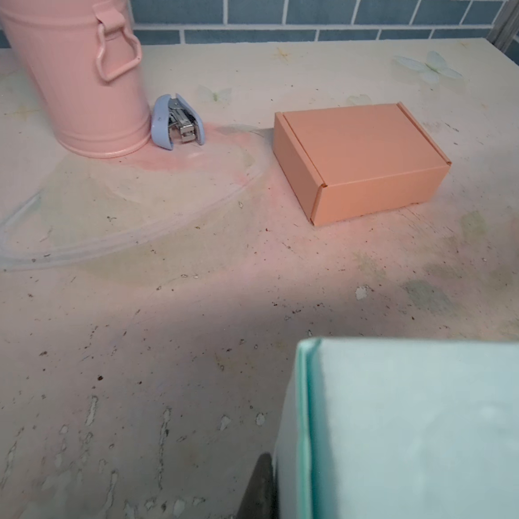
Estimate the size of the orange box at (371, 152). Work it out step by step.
Actual size: about 16.1 cm
Edge pixels: (284, 172), (432, 139)
Apparent size = sqrt((432 - 284)^2 + (172 - 139)^2) = 152 px
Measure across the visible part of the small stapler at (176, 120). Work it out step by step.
Actual size: about 4.7 cm
Edge pixels: (151, 125), (199, 117)
Apparent size = sqrt((199 - 151)^2 + (125 - 117)^2) = 49 px
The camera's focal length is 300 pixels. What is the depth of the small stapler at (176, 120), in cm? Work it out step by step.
Depth = focal length * actual size / apparent size = 300 * 4.7 / 49 = 28.8 cm
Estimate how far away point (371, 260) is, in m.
0.282
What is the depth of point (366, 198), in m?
0.288
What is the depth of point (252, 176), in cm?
31.0
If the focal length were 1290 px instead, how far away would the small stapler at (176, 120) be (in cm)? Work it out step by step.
Depth = focal length * actual size / apparent size = 1290 * 4.7 / 49 = 123.7 cm
